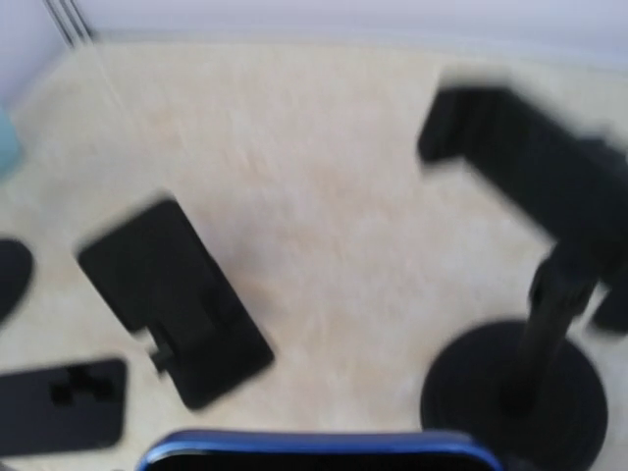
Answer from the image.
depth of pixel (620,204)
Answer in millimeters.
The camera is 103 millimeters from pixel (620,204).
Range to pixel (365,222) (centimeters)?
It's roughly 39.2 centimeters from the lens.
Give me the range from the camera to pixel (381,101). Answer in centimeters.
47.7 centimeters or so.
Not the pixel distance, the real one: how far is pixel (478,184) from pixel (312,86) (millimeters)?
Somewhere around 216 millimeters.
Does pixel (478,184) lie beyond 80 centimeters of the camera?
No
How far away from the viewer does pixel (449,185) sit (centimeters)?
Around 39.7 centimeters.
